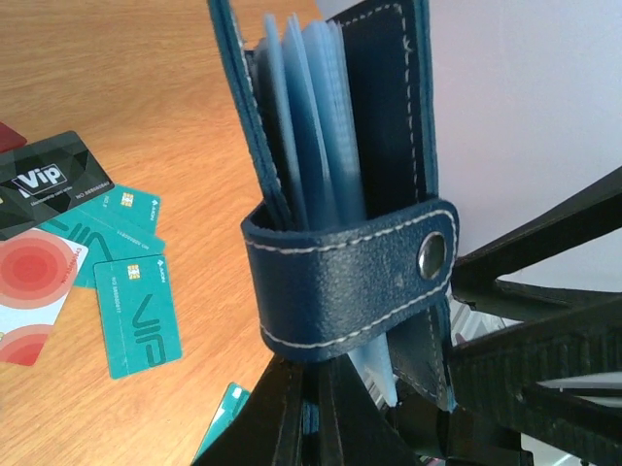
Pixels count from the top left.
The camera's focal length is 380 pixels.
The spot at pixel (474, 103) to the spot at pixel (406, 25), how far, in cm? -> roughly 52.4 cm
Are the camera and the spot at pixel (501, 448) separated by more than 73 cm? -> no
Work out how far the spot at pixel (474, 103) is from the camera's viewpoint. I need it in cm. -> roughly 52.2 cm
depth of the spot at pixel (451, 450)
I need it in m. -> roughly 0.349 m
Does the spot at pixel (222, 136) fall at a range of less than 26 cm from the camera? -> no
